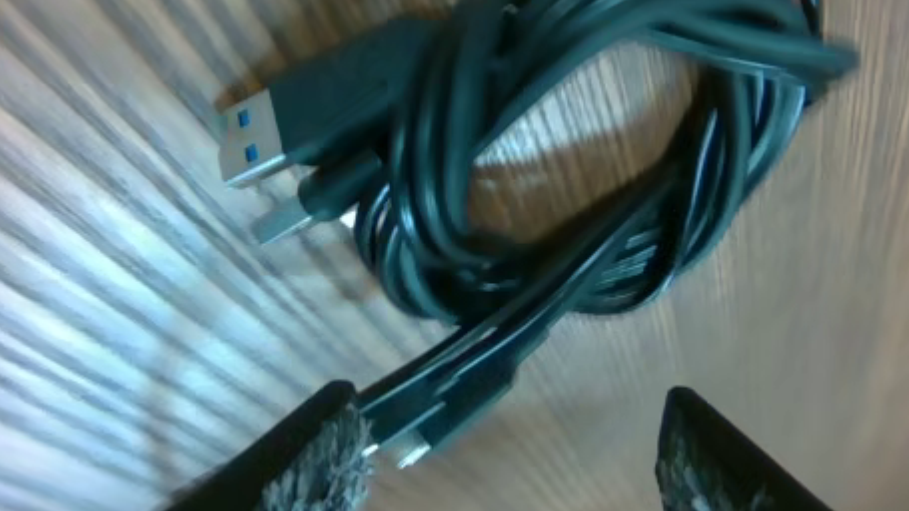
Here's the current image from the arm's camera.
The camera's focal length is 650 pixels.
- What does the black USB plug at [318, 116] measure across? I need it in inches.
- 0.6 in.
